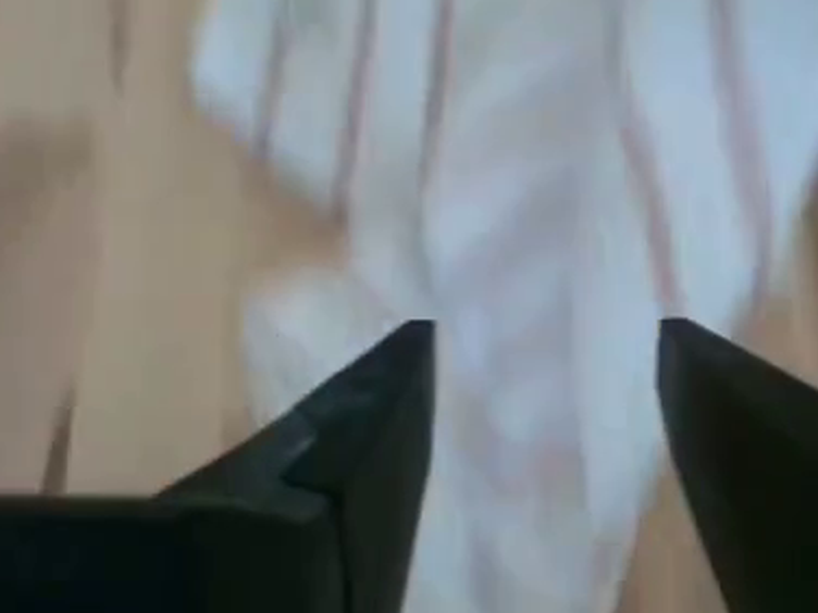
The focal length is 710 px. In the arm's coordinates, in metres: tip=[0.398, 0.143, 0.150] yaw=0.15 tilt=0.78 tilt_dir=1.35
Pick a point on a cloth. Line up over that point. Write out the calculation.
Cloth: at (534, 38)
Spot straight below the gripper: (361, 443)
Offset right in the picture ≈ 0.067 m
Offset up in the picture ≈ 0.184 m
Picture right, in the arm's axes = (cos(yaw), sin(yaw)) = (cos(0.15), sin(0.15)) = (0.989, 0.149)
Picture up, in the arm's axes = (-sin(yaw), cos(yaw)) = (-0.149, 0.989)
Move = offset right · picture right + offset up · picture up = 0.067 · (0.989, 0.149) + 0.184 · (-0.149, 0.989) = (0.039, 0.192) m
Goal = tip + move = (0.398, 0.143) + (0.039, 0.192) = (0.437, 0.335) m
Length of the move = √(0.039² + 0.192²) = 0.196 m
Lined up to begin with (within 0.02 m)? 0.196 ≥ 0.02, so no
